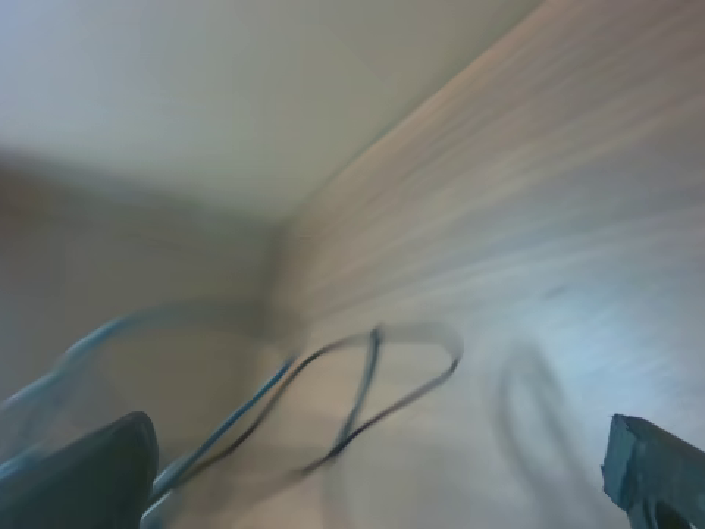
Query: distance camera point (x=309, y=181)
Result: 83.3 centimetres
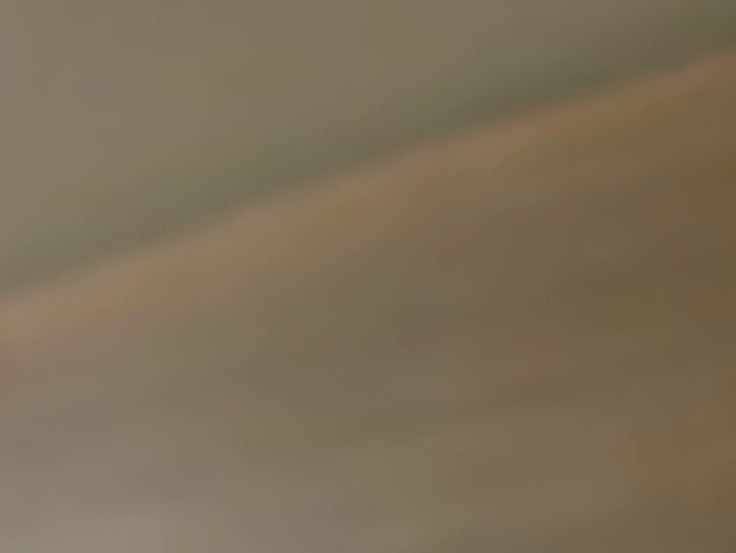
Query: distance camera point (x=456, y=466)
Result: 35.2 centimetres
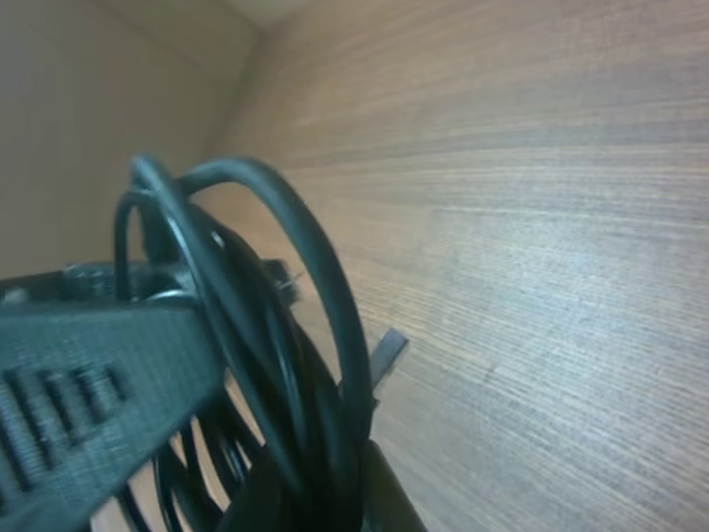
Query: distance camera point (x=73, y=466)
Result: 8.3 centimetres
